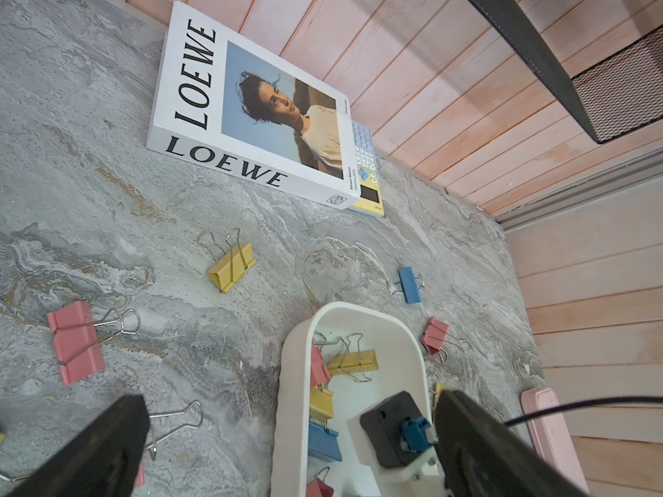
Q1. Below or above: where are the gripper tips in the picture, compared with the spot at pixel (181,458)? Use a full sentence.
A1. The gripper tips appear above the spot at pixel (181,458) in the picture.

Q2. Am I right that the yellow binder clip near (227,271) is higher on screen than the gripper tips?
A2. Yes.

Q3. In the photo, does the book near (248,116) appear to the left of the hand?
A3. yes

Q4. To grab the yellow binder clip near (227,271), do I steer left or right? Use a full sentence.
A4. Relative to the end effector, the yellow binder clip near (227,271) falls on the left.

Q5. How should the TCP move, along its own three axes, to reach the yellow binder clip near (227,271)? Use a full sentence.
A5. Using the gripper's own axes, the move from the fingertips to the yellow binder clip near (227,271) is 6.3 cm left, 8.4 cm down and 19.2 cm forward.

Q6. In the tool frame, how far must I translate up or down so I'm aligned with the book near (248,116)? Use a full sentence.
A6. For the arm to point straight at the book near (248,116), its up/down shift in the gripper's frame is 3.6 cm up.

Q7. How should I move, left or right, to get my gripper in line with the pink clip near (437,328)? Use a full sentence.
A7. The pink clip near (437,328) is positioned to the gripper's right.

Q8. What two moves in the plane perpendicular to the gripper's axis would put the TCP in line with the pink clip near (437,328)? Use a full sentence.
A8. To line the gripper up with the pink clip near (437,328) in its own frame, it should move 21.7 cm right and 24.1 cm down.

